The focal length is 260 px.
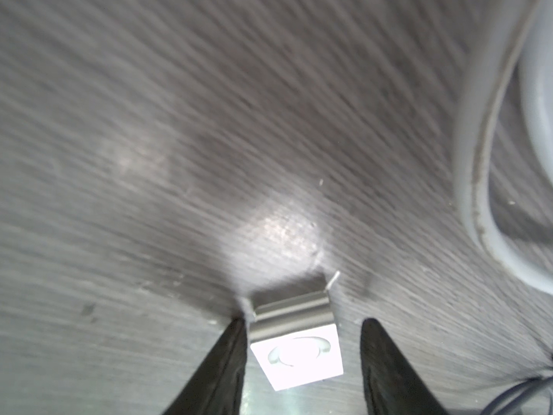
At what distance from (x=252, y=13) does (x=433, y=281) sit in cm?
10.0

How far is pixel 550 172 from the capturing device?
0.199 ft

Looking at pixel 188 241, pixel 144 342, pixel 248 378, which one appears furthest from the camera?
pixel 248 378

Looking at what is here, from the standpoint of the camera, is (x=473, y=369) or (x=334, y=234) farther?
(x=473, y=369)

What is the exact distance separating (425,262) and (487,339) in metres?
0.09

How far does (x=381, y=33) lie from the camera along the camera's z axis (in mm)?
44

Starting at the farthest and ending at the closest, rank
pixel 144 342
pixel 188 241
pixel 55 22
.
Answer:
pixel 144 342, pixel 188 241, pixel 55 22

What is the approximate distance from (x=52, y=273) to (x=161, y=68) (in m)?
0.06

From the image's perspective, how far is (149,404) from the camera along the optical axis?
0.402ft

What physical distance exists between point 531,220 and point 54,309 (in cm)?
14.7

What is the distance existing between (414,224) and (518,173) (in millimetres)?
30

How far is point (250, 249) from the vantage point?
0.07 m

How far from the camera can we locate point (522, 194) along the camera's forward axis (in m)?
0.07

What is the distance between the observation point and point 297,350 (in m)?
0.09

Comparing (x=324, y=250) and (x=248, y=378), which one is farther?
(x=248, y=378)

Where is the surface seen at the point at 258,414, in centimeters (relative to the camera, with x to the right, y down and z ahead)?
(-0.9, 10.4, 14.8)

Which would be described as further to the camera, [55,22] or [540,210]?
[540,210]

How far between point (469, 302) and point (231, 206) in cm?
11.1

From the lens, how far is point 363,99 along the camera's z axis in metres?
0.05

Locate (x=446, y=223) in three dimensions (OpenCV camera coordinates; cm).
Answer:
(5.3, 0.5, 7.6)

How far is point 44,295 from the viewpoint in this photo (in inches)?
2.98

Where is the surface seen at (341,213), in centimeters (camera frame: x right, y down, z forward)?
(1.8, 0.1, 6.9)

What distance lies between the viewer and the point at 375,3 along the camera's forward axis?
0.135ft
